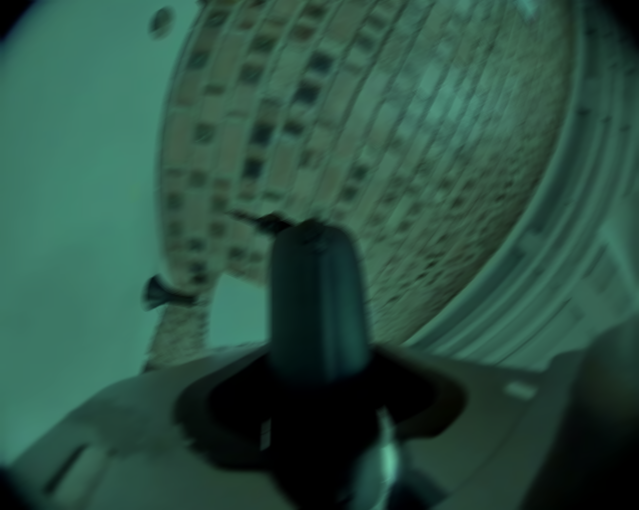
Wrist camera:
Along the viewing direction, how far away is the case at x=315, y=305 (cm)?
About 8.6 centimetres

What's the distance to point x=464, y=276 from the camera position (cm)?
About 90.3 centimetres

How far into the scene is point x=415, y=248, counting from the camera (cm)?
About 62.2 centimetres

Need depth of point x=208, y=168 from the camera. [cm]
About 32.1 centimetres

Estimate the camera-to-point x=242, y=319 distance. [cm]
About 38.4 centimetres

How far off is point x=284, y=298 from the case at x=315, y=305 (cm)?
About 1.8 centimetres

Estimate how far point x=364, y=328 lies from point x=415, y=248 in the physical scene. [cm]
About 64.3 centimetres

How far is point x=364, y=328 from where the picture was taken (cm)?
About 9.3 centimetres

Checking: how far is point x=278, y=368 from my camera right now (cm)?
About 8.1 centimetres

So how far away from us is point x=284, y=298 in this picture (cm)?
About 9.2 centimetres

